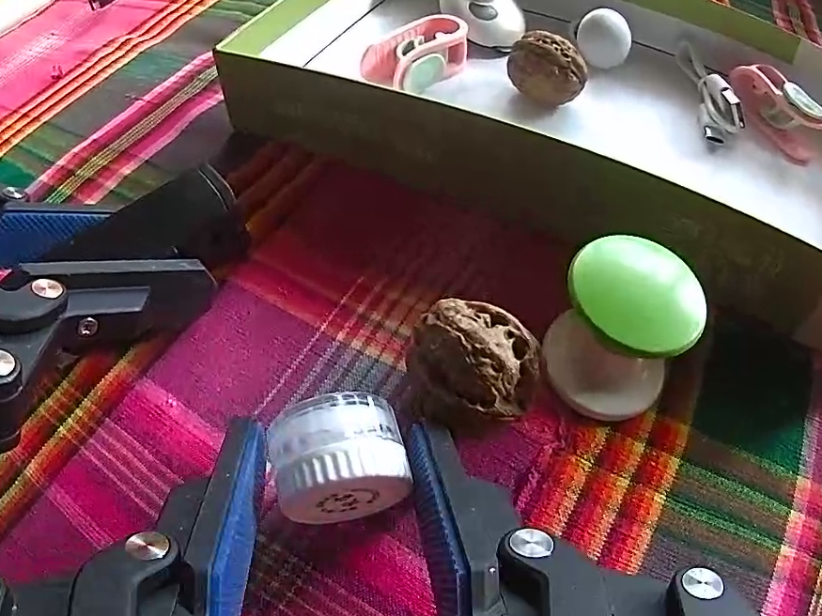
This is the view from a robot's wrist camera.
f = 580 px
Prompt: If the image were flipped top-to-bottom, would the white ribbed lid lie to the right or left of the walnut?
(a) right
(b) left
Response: b

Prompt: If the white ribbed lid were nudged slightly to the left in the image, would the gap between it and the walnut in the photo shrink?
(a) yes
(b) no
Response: b

